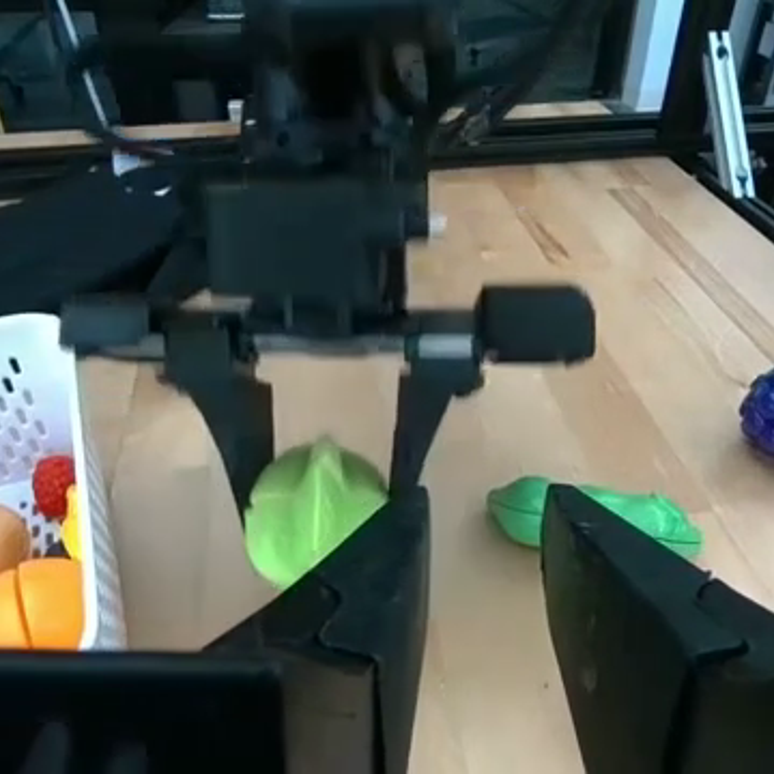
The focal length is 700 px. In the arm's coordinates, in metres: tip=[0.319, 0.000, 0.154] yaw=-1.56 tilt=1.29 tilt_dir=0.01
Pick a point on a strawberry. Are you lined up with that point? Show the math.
Strawberry: pixel (52, 480)
Spot straight below the gripper: below the picture
Gap right in the picture ≈ -0.175 m
Gap up in the picture ≈ 0.151 m
Picture right, in the arm's axes = (cos(yaw), sin(yaw)) = (cos(-1.56), sin(-1.56)) = (0.011, -1.000)
Picture up, in the arm's axes = (-sin(yaw), cos(yaw)) = (1.000, 0.011)
Move = gap right × picture right + gap up × picture up = -0.175 × (0.011, -1.000) + 0.151 × (1.000, 0.011) = (0.149, 0.177) m
Target = tip + move = (0.319, 0.000) + (0.149, 0.177) = (0.468, 0.177) m
Length of the move = √(0.149² + 0.177²) = 0.231 m
Lined up (within 0.02 m)? 0.231 ≥ 0.02, so no
